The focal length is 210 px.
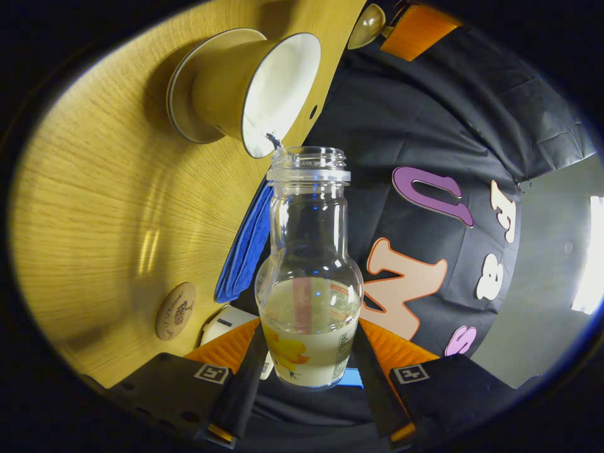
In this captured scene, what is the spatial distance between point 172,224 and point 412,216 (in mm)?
561

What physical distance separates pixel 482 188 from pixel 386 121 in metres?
0.514

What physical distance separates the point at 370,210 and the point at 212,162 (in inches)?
16.97

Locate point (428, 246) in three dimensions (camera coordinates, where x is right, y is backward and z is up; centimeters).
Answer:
(36.1, -49.7, -6.3)

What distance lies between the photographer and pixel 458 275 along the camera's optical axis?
496mm

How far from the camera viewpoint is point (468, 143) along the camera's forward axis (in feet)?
1.589

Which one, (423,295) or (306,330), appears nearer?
(306,330)

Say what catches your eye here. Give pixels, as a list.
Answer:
- bottle (309, 283)
- teacup (250, 85)
- round wooden coaster (175, 310)

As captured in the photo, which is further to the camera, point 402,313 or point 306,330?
point 402,313

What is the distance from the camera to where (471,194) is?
0.559m

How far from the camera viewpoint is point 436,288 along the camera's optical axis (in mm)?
474

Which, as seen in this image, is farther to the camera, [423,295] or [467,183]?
[467,183]

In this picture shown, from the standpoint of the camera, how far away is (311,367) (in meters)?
0.077

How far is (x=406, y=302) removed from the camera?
46.6cm

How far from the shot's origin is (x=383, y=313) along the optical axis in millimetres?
459

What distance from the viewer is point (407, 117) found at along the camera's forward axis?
513 mm

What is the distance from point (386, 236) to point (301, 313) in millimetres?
483

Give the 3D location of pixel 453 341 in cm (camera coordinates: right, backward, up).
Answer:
(55.2, -45.8, -47.9)
